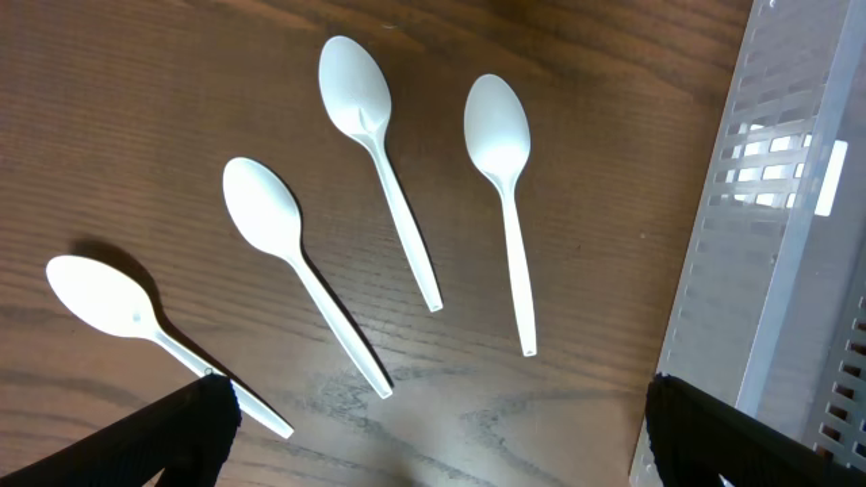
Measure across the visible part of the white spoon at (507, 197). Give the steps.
Physical size ≈ 17.0 cm
Opposite edges: (487, 74), (533, 354)
Size in the image = √((533 - 487)² + (354 - 74)²) = 284 px
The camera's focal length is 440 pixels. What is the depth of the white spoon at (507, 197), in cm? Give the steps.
Depth = focal length · physical size / size in the image = 440 · 17.0 / 284 = 26.3 cm
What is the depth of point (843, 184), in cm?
26.3
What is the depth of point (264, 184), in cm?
25.7
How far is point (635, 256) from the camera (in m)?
0.27
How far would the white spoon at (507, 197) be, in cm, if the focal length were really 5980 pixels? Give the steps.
Depth = focal length · physical size / size in the image = 5980 · 17.0 / 284 = 358.0 cm
